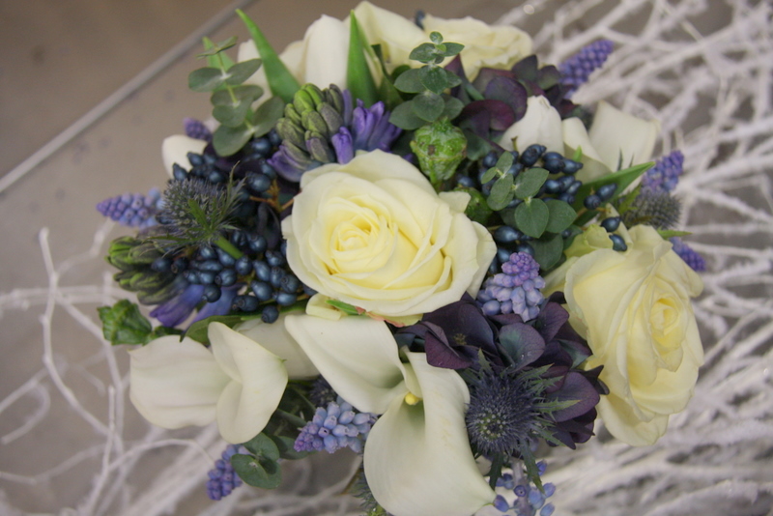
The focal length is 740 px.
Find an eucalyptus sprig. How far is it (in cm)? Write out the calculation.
Location: (234, 99)
Edge pixels: (212, 44), (249, 138)
Size in the image = sqrt((249 - 212)^2 + (138 - 44)^2) = 101 px
True size: about 4.3 cm
Depth = focal length * true size / size in the image = 740 * 4.3 / 101 = 31.5 cm
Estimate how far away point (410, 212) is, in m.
0.28
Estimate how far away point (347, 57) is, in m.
0.32
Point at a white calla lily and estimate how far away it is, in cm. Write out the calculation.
Location: (207, 383)
Edge pixels: (129, 377), (284, 388)
Size in the image = sqrt((284 - 129)^2 + (388 - 377)^2) = 155 px
True size: about 6.4 cm
Depth = focal length * true size / size in the image = 740 * 6.4 / 155 = 30.6 cm
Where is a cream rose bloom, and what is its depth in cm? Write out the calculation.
Location: (636, 329)
Edge pixels: (626, 235), (655, 440)
Size in the image = sqrt((655 - 626)^2 + (440 - 235)^2) = 207 px
True size: about 8.0 cm
Depth = focal length * true size / size in the image = 740 * 8.0 / 207 = 28.6 cm
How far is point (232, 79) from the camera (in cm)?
31.3
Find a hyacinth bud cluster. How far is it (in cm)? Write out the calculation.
Location: (328, 130)
Edge pixels: (269, 159), (388, 115)
Size in the image = sqrt((388 - 269)^2 + (159 - 115)^2) = 127 px
True size: about 5.2 cm
Depth = focal length * true size / size in the image = 740 * 5.2 / 127 = 30.3 cm
